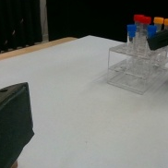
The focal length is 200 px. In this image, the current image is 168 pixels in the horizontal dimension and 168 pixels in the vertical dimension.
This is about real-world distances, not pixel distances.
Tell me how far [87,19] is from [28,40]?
57.10 inches

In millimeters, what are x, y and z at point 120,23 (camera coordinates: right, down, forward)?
(225, -371, 1211)

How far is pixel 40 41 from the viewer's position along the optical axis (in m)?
2.82

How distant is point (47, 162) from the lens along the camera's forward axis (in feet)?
0.73

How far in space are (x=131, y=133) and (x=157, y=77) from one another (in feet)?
0.69

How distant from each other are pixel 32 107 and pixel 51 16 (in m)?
1.38

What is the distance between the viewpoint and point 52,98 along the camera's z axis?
347mm

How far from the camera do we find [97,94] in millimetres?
360

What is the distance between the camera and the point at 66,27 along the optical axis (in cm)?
161.1

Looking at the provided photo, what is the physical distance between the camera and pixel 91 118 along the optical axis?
29.5cm

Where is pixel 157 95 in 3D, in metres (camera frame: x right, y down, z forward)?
(0.135, 0.021, 0.355)

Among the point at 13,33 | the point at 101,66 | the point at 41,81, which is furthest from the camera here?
the point at 13,33

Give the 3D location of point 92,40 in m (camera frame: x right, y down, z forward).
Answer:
(0.033, -0.154, 0.705)

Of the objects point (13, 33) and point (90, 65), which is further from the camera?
point (13, 33)

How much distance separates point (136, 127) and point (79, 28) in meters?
1.34

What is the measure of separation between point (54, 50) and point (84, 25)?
3.108ft

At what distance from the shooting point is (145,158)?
0.22 m

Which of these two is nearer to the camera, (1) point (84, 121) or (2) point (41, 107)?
(1) point (84, 121)

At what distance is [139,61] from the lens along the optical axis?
371 millimetres

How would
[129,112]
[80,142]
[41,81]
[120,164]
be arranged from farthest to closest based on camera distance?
[41,81] > [129,112] > [80,142] > [120,164]

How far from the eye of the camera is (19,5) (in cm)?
242.6

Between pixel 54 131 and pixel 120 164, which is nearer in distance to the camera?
pixel 120 164

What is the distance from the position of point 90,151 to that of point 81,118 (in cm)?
6.6
